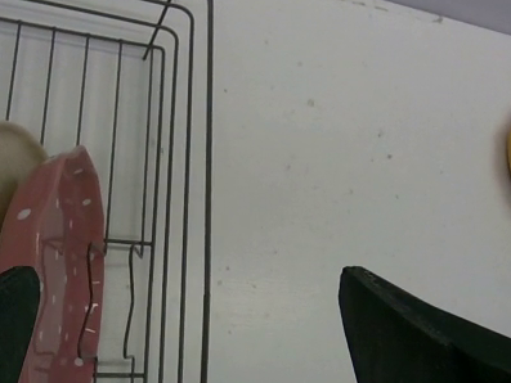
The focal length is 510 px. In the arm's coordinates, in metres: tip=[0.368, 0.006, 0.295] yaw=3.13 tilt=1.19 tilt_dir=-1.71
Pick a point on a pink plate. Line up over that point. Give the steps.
Pink plate: at (72, 269)
Spot straight below the gripper: (97, 331)
Offset right in the picture ≈ -0.022 m
Offset up in the picture ≈ 0.041 m
Picture right, in the arm's axes = (cos(yaw), sin(yaw)) = (cos(3.13), sin(3.13)) = (-1.000, 0.012)
Picture up, in the arm's axes = (-sin(yaw), cos(yaw)) = (-0.012, -1.000)
Move = offset right · picture right + offset up · picture up = -0.022 · (-1.000, 0.012) + 0.041 · (-0.012, -1.000) = (0.022, -0.041) m
Target = tip + move = (0.368, 0.006) + (0.022, -0.041) = (0.390, -0.035) m
Length of the move = √(0.022² + (-0.041)²) = 0.047 m
Already lined up (within 0.02 m)? 0.047 ≥ 0.02, so no
